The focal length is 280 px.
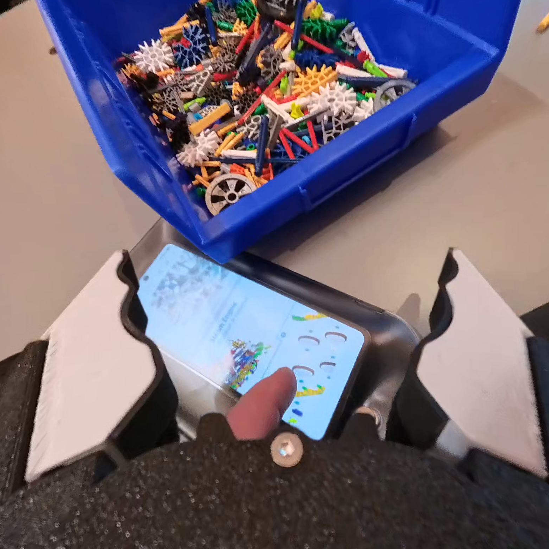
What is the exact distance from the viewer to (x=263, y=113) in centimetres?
24.0

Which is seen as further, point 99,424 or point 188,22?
point 188,22

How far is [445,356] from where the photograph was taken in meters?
0.071

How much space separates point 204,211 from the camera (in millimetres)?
201

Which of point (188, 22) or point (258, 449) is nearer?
point (258, 449)

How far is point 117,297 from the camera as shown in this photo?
97 mm

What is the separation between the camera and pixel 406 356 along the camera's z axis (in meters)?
0.146

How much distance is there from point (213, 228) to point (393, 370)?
12.1cm

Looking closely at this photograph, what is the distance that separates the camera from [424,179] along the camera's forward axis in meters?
0.192

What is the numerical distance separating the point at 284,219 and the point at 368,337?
0.084m

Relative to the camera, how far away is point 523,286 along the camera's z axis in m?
0.155

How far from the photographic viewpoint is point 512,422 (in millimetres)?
57

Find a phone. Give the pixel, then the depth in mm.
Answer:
(247, 332), 168 mm

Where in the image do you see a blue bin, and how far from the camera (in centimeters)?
[430,82], 15.7 centimeters

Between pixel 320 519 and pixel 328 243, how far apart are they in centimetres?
16.5

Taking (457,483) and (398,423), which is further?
(398,423)

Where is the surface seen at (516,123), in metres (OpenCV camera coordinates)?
(0.171, -0.107, 0.187)

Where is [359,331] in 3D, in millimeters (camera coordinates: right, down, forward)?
(47, 31, 154)

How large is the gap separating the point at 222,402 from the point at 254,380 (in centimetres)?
2.0
